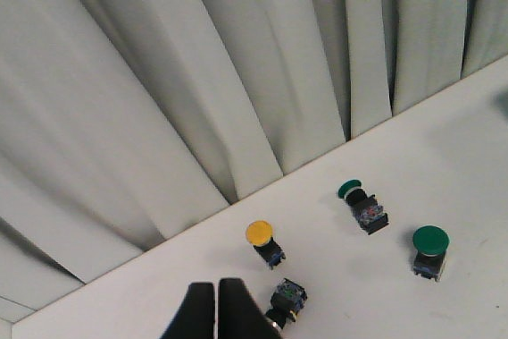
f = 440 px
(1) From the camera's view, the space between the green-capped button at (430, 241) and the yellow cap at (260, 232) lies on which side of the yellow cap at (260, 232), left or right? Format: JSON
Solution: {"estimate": "right"}
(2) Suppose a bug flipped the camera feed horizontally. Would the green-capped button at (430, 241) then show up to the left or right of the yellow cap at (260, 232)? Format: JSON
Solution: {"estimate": "left"}
